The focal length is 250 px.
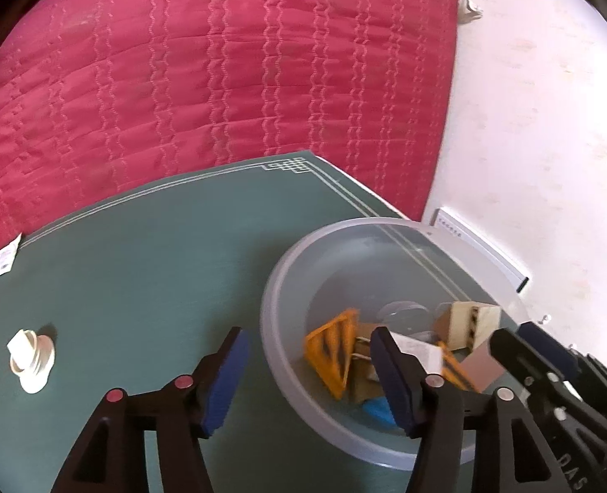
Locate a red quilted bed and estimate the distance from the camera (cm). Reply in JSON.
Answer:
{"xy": [227, 78], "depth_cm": 36.5}

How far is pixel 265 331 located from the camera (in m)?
0.151

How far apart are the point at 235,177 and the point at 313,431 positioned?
1.228ft

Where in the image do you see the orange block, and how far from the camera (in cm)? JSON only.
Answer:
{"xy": [334, 359], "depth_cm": 14.0}

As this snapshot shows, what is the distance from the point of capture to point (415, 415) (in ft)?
0.193

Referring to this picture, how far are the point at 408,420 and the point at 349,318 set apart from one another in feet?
0.327

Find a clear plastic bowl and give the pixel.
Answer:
(285,371)

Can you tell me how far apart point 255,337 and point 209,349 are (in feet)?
0.124

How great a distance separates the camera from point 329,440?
0.329ft

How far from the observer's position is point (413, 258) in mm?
257

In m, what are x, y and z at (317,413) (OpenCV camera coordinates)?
(0.006, 0.085, 0.110)

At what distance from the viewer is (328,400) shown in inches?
5.38

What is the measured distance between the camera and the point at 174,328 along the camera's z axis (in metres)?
0.183

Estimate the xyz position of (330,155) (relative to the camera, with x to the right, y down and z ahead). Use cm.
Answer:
(6.1, -20.9, 55.2)

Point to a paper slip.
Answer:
(0, 261)

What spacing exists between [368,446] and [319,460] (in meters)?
0.043

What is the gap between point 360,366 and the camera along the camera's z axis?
14.2 cm

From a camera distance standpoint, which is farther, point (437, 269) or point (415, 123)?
point (415, 123)

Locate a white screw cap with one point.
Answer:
[31, 359]

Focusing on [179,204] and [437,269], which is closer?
[437,269]

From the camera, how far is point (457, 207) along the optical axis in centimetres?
76.3

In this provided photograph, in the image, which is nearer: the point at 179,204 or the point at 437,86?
the point at 179,204
